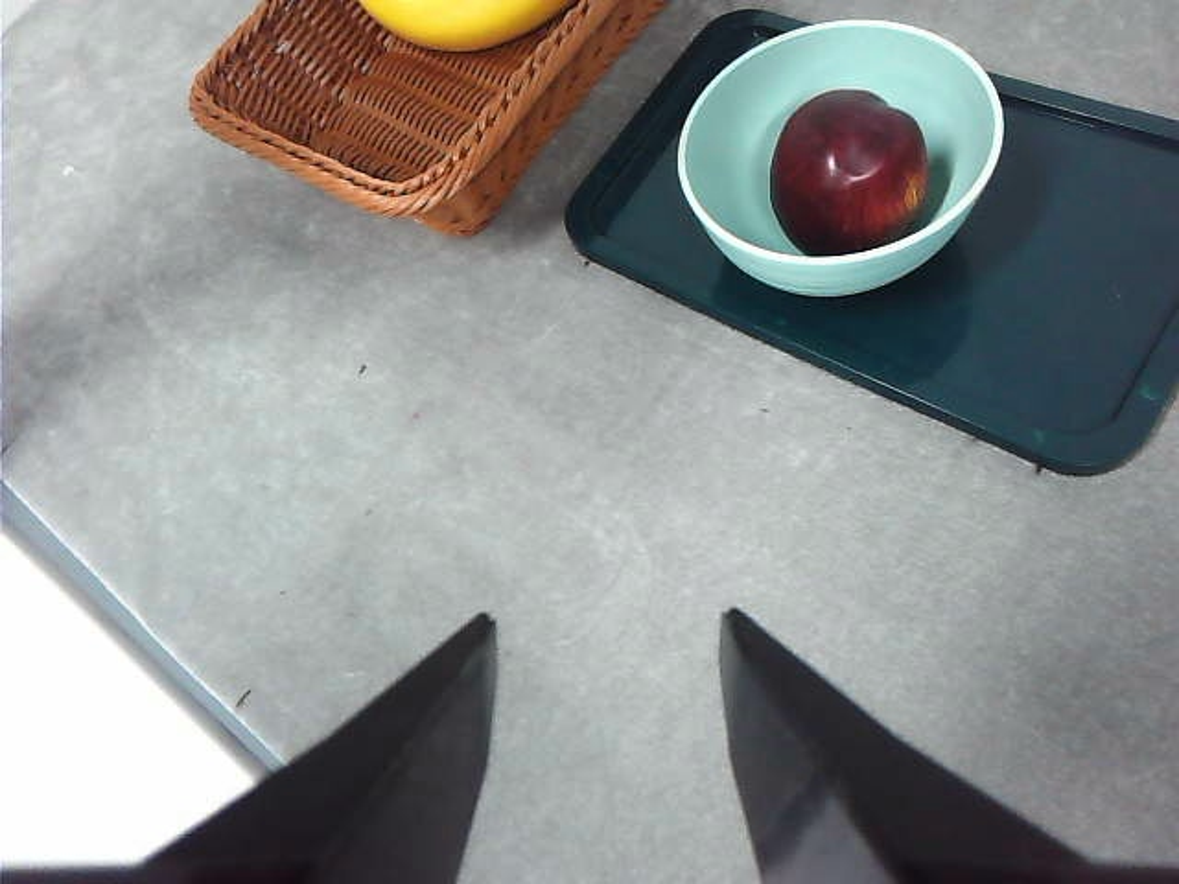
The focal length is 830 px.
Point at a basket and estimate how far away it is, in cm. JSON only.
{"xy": [369, 109], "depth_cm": 47.3}
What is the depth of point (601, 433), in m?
0.359
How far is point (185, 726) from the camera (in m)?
0.350
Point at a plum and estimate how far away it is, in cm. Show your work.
Pixel: (850, 168)
Edge pixels: (770, 172), (929, 172)
Apparent size = 929 - 770 = 159 px
True size ≈ 6.0 cm
Depth = focal length · true size / apparent size = 830 · 6.0 / 159 = 31.3 cm
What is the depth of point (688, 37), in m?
0.448
